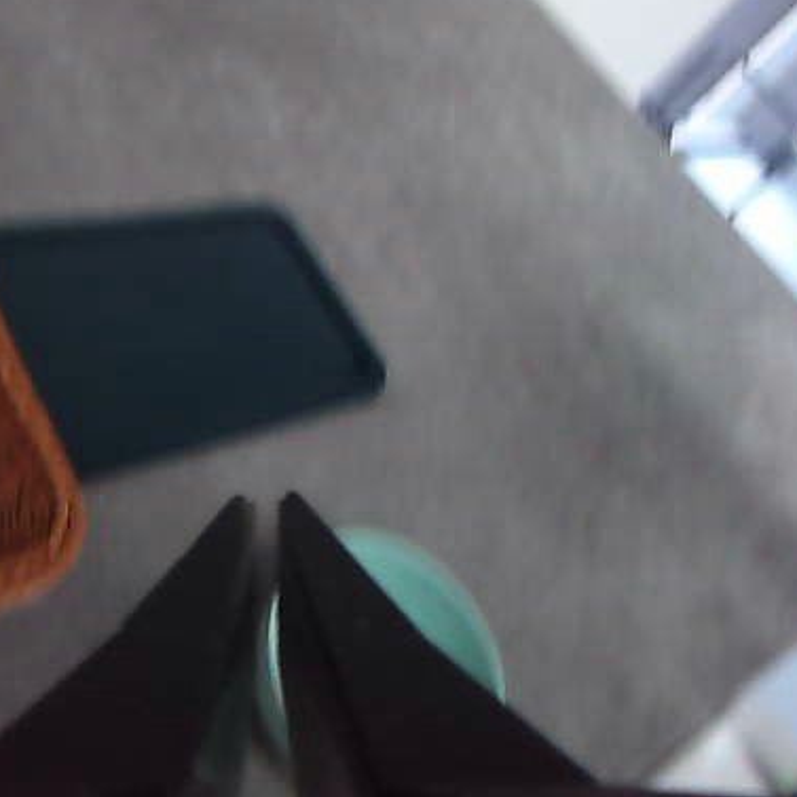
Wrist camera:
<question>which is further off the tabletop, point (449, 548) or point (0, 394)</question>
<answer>Point (0, 394) is higher.</answer>
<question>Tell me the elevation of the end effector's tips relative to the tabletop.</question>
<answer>The drop is 0.310 m.</answer>
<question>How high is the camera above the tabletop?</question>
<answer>It's 0.409 m up.</answer>
